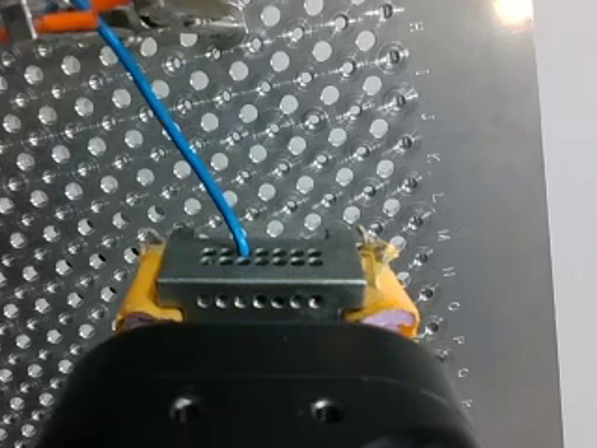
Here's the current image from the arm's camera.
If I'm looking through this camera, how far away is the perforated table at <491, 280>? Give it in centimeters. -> 32.4
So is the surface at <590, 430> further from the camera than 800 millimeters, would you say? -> No
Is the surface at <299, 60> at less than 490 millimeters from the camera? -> Yes
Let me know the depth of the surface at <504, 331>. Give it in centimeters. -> 33.3
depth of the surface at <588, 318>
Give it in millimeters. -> 348
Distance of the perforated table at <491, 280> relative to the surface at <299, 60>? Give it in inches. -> 6.4
